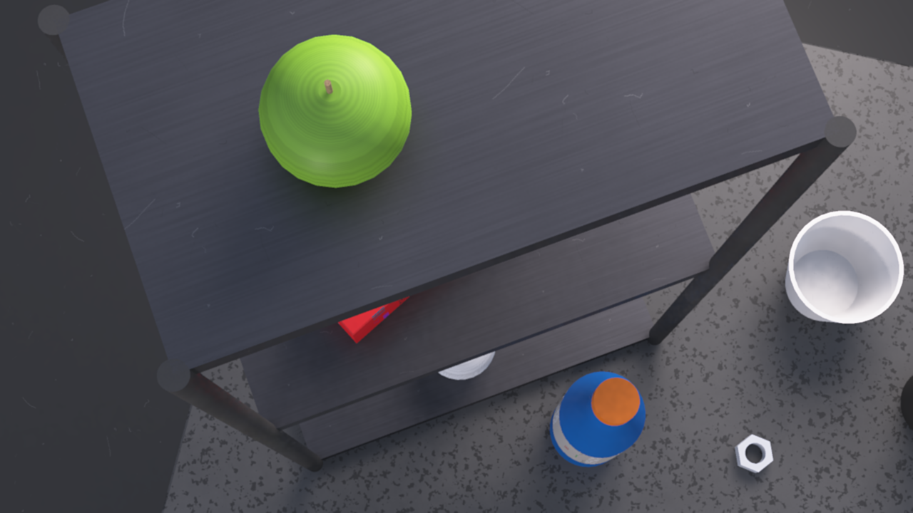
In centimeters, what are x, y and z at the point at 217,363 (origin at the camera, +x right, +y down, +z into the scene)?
(-9.8, 4.4, 62.2)

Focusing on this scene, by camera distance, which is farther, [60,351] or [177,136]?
[60,351]

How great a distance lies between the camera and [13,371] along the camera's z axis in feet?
6.552

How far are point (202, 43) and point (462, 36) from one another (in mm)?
109

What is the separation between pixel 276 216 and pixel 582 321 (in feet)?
2.030

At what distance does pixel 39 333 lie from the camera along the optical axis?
2007mm

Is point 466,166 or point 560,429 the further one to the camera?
point 560,429

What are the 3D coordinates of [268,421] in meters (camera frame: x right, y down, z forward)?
(-0.108, 0.095, 0.874)

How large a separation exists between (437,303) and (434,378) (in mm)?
296

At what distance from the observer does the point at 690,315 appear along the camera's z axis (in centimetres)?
123.1

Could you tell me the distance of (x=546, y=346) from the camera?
47.61 inches

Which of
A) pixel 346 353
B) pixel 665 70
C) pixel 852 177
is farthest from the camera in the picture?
pixel 852 177

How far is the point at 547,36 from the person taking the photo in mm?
638

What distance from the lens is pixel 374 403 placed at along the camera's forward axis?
1201 mm

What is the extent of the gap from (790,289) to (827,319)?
0.147 feet

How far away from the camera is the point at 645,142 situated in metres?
0.629

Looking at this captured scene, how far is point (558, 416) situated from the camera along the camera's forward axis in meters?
1.102
